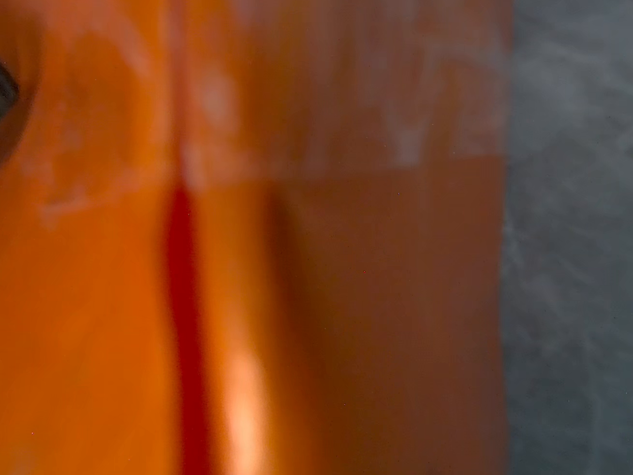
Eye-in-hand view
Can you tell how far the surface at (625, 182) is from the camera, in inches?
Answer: 2.6
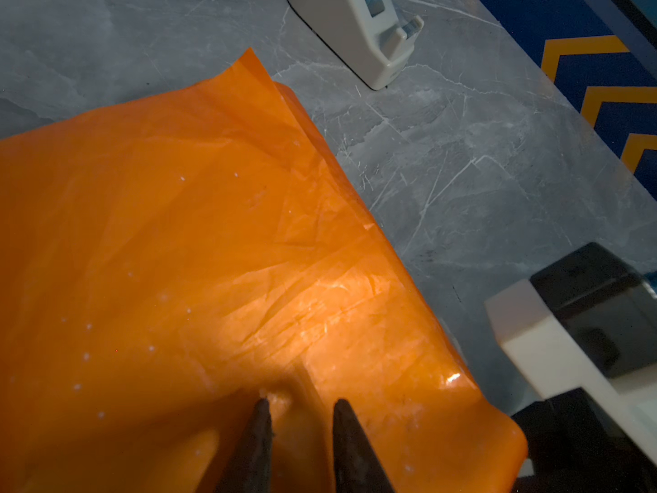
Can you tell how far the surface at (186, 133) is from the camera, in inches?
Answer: 4.2
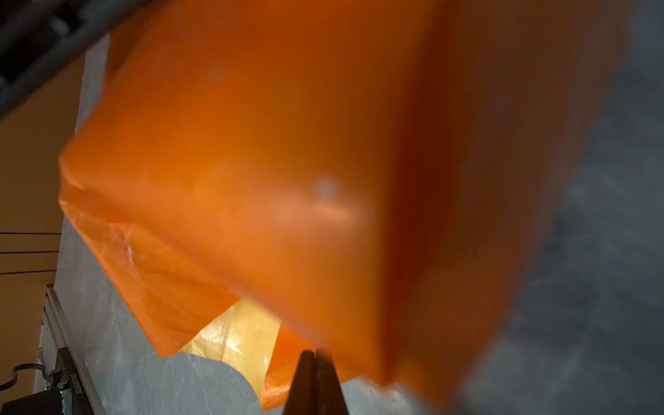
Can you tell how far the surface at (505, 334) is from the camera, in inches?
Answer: 3.4
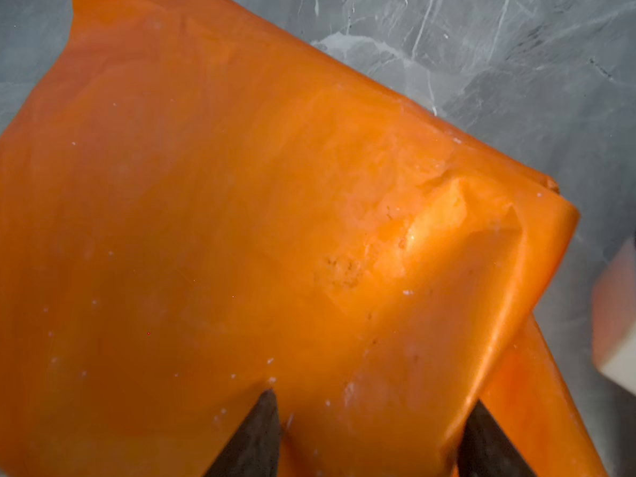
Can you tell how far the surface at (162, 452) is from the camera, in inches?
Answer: 4.2
